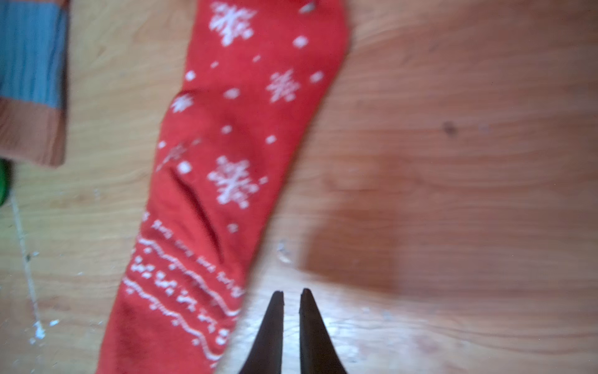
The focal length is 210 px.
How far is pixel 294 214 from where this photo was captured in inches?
4.44

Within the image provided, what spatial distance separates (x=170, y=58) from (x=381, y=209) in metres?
0.146

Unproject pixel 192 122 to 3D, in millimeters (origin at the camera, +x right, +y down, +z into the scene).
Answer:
(-49, -27, 102)

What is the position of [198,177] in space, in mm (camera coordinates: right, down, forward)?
(-44, -2, 99)

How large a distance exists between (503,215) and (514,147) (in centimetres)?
2.7

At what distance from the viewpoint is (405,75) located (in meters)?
0.096

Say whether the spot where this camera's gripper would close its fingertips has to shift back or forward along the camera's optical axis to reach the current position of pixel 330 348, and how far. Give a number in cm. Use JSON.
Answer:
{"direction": "back", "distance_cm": 3.1}

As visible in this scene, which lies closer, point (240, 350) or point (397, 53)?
point (397, 53)

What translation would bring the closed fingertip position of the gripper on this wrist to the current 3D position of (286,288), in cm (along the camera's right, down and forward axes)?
(-0.4, 0.4, 2.1)

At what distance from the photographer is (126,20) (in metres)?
0.135

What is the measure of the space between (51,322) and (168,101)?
0.198 m

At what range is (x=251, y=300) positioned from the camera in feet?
0.400

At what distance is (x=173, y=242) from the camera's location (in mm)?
112

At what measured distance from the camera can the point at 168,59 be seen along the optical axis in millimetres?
128

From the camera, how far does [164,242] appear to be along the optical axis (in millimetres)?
113

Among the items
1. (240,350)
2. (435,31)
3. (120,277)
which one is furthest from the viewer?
(120,277)

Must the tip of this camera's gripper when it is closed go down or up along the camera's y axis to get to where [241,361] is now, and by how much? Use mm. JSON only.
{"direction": "down", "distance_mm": 49}

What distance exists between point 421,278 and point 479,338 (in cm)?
3.3

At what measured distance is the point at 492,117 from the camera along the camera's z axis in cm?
8.8

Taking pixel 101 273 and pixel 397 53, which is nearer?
pixel 397 53

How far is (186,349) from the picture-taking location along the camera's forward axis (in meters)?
0.116

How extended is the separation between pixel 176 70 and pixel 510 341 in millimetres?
211

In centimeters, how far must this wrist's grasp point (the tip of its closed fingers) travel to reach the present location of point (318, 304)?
2.3

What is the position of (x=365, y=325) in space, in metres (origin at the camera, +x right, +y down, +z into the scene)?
(0.037, 0.067, 0.106)

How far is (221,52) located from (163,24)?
58 mm

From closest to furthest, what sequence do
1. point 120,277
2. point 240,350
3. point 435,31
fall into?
point 435,31 < point 240,350 < point 120,277

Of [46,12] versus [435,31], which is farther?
[46,12]
